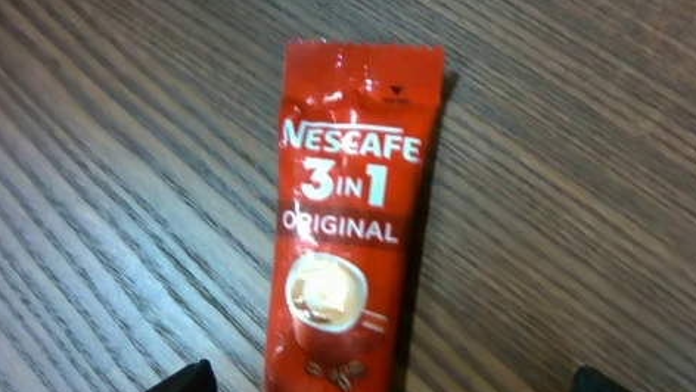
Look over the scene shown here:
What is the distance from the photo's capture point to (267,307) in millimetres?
118

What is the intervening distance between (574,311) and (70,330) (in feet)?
0.429

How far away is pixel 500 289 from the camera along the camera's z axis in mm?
102

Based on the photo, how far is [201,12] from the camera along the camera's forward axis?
0.428 feet

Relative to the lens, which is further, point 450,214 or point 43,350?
point 43,350

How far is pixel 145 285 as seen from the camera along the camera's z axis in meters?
0.130

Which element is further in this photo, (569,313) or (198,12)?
(198,12)

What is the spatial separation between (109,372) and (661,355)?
13.5 centimetres

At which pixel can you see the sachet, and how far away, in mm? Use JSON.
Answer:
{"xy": [345, 245], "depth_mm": 102}

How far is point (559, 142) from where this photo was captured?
0.101 meters

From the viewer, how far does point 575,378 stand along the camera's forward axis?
0.089 m

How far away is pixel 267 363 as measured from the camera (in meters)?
0.113

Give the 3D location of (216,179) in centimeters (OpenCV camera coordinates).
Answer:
(-3.3, -0.4, 12.5)

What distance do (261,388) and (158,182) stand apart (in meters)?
0.060

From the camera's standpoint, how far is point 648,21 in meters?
0.097

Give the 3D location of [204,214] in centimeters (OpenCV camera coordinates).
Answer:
(-3.6, 0.5, 12.6)
